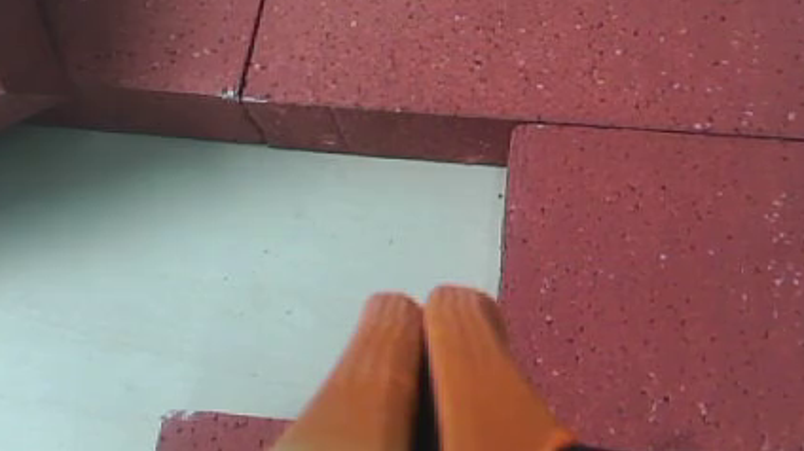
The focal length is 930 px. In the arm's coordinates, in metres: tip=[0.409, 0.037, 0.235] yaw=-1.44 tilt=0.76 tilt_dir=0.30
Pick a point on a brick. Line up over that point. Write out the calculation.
Brick: at (782, 307)
Where the gripper would land: (511, 449)
Gap right in the image ≈ 0.094 m
Gap up in the image ≈ 0.047 m
Image right, in the arm's axes = (cos(yaw), sin(yaw)) = (cos(-1.44), sin(-1.44)) = (0.130, -0.991)
Image up, in the arm's axes = (-sin(yaw), cos(yaw)) = (0.991, 0.130)
Move = gap right × image right + gap up × image up = 0.094 × (0.130, -0.991) + 0.047 × (0.991, 0.130) = (0.059, -0.087) m
Target = tip + move = (0.409, 0.037) + (0.059, -0.087) = (0.468, -0.050) m
Length of the move = √(0.059² + (-0.087)²) = 0.105 m
Lined up before the move (within 0.02 m)? 0.105 ≥ 0.02, so no
